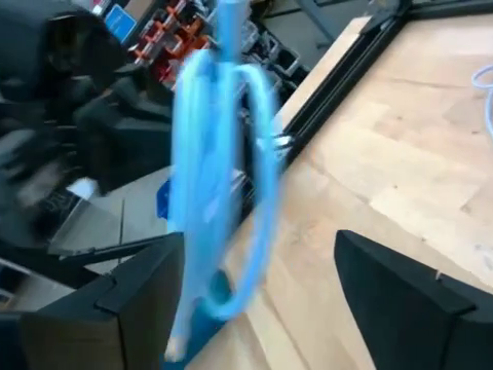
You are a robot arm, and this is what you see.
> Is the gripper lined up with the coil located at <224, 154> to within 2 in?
yes
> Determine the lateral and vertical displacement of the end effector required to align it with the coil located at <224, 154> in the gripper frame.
left 0.4 in, up 0.8 in
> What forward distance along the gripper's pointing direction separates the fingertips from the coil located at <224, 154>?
1.3 in
